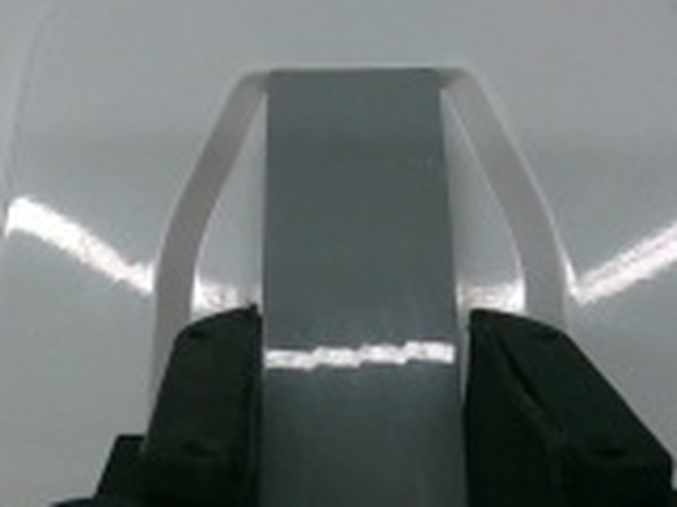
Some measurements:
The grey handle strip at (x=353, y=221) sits 11.0 centimetres from the camera.
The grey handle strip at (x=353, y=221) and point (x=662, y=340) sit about 4.9 centimetres from each other.
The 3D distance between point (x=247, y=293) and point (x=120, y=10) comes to 5.6 centimetres.
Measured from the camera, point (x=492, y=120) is 13.9 centimetres away.
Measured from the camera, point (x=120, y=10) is 14.8 centimetres away.
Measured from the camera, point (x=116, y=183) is 13.5 centimetres away.
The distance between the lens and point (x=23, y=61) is 14.4 centimetres.
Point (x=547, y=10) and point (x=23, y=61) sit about 8.2 centimetres from each other.
